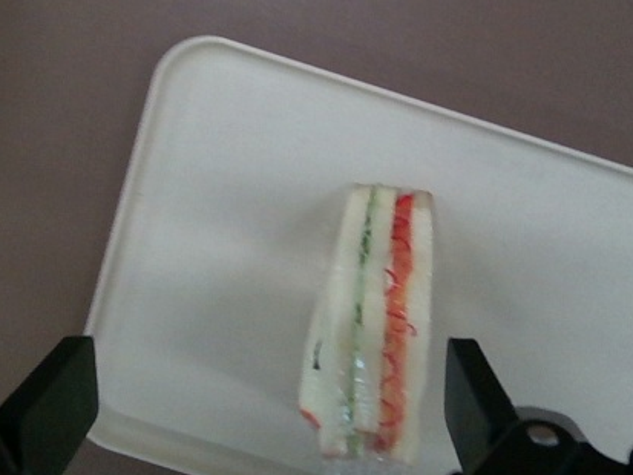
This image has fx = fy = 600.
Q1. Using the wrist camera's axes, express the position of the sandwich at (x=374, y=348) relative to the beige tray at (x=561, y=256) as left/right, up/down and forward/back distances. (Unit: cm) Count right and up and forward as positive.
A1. [-11.7, -3.7, -5.5]

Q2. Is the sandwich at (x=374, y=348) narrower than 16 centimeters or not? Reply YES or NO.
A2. YES

